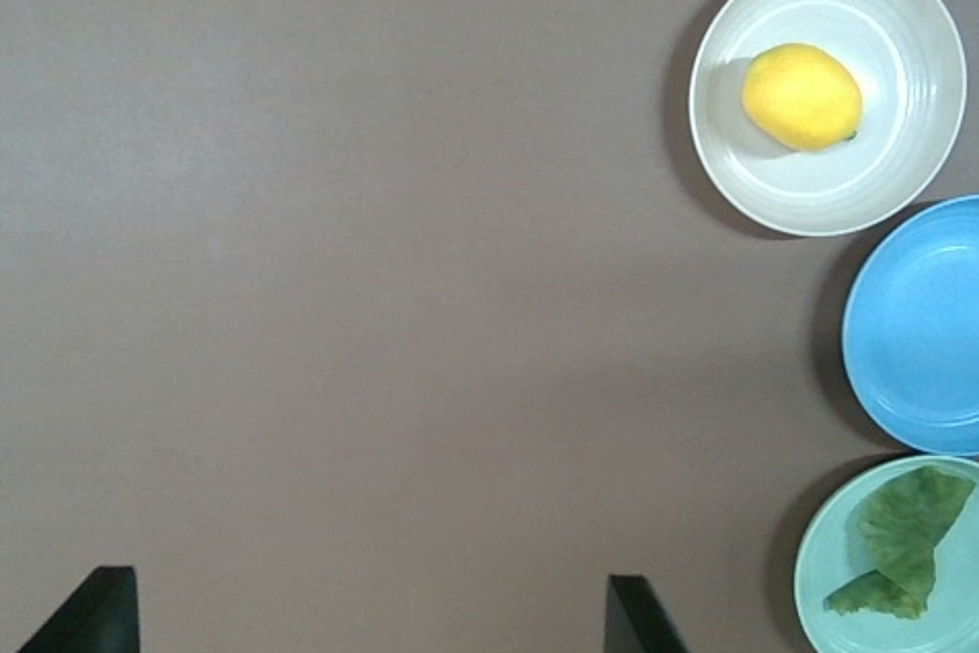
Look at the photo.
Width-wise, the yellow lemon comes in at 3.2 in.
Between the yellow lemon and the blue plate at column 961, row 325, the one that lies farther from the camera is the blue plate.
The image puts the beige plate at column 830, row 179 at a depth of 22.9 in.
